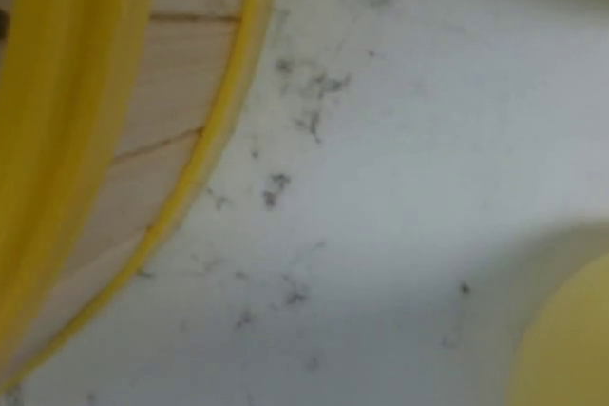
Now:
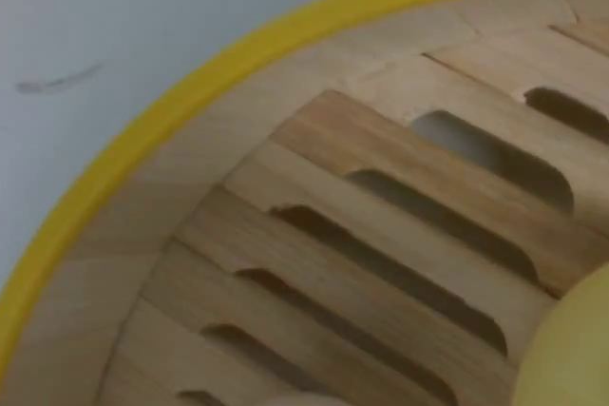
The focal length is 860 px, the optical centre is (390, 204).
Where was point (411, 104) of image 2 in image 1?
out of view
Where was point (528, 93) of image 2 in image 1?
out of view
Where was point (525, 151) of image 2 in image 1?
out of view
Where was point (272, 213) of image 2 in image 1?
out of view
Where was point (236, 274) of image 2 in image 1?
out of view
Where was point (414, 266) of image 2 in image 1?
out of view
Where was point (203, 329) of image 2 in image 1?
out of view
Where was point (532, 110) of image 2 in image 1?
out of view
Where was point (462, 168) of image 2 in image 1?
out of view
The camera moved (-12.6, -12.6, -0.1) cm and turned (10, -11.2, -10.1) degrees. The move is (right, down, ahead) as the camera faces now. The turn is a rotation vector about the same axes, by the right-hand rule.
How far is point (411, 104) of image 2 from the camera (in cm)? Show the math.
In image 1: out of view, so can't triangulate
Estimated depth: about 16.5 cm
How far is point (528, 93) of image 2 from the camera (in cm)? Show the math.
In image 1: out of view, so can't triangulate
Estimated depth: about 16.1 cm
